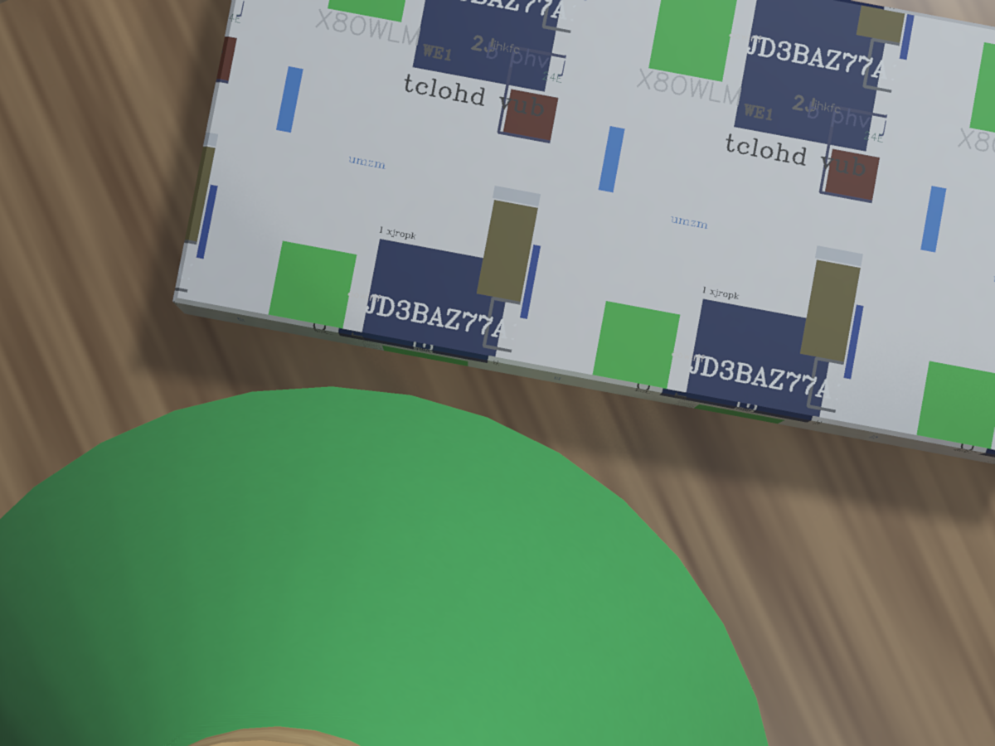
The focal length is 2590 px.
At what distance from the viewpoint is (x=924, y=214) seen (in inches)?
18.27

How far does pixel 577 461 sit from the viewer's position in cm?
48.2

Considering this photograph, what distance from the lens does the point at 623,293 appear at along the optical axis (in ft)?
1.52

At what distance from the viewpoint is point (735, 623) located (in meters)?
0.48

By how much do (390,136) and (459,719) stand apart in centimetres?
27.2

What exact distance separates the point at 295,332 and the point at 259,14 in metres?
0.06

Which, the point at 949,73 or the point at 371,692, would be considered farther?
the point at 949,73

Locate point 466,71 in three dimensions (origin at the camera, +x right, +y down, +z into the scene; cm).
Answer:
(-0.6, -5.4, 46.5)

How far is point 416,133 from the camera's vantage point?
1.522 ft

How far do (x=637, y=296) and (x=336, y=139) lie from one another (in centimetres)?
6.1

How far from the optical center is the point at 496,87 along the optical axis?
0.47m

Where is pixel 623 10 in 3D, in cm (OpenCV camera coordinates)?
(2.3, -6.5, 46.6)

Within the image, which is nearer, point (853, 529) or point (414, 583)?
point (414, 583)

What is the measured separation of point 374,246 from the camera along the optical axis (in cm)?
46.2

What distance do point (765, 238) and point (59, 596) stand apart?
256mm

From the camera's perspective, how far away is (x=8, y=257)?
1.586 ft

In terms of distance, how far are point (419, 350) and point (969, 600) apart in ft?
0.37

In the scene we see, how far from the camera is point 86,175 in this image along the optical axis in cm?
48.5

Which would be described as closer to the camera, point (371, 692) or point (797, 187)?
point (371, 692)

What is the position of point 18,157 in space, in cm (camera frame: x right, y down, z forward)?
(-9.0, -4.0, 48.5)

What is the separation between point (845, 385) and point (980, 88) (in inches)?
2.33
